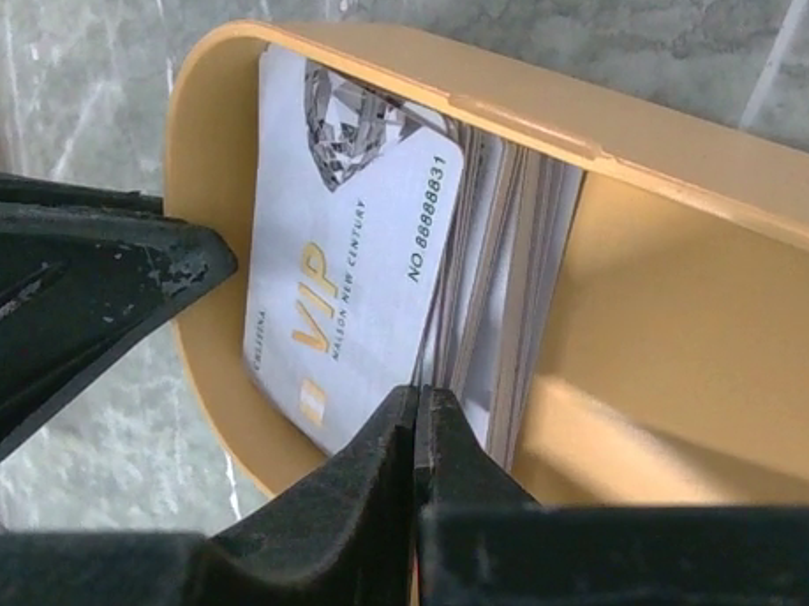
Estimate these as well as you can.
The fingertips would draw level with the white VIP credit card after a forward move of 2.8 centimetres.
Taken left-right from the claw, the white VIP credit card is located 1.1 centimetres to the left.
